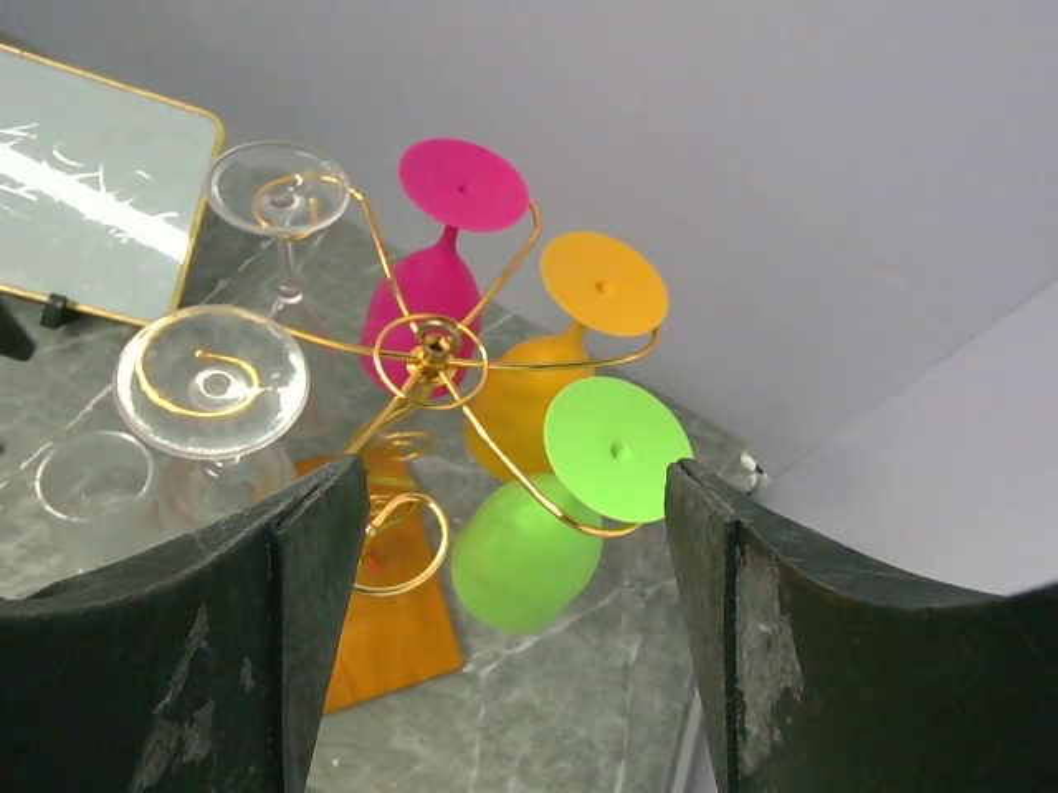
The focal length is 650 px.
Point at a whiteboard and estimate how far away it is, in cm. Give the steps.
Location: (104, 161)
Endpoints: (57, 293), (114, 83)
Apparent size = sqrt((114 - 57)^2 + (293 - 83)^2) = 218 px
Actual size ≈ 20.0 cm
Depth = focal length * actual size / apparent size = 650 * 20.0 / 218 = 59.6 cm
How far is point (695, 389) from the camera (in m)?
0.76
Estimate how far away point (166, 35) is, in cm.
69.2
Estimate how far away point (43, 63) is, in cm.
57.5
